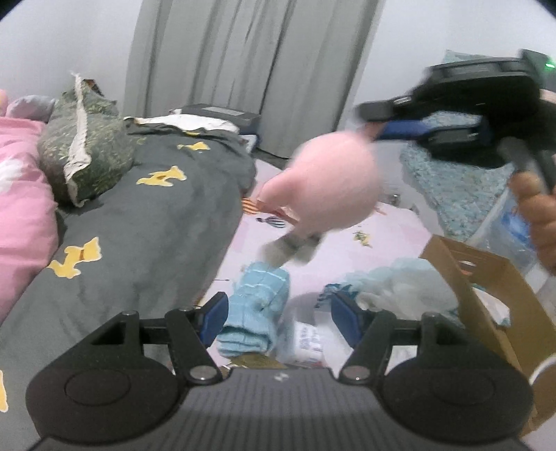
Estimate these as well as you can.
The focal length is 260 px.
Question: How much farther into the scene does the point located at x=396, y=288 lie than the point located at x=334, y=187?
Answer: 5 inches

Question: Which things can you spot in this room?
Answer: There is a bed with patterned bedding, a dark grey blanket, pillows, crumpled cloth-like items, a cardboard box, curtains and part of a black gripper.

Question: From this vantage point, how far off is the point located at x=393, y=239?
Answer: 24 inches

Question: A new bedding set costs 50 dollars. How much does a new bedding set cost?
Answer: 50 dollars

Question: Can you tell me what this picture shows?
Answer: A black gripper is held over a bed with floral bedding and a dark blanket, with crumpled items and an open cardboard box nearby and a blurry pink object in front.

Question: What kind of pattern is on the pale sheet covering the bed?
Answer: The pale sheet has a small floral print scattered across it.

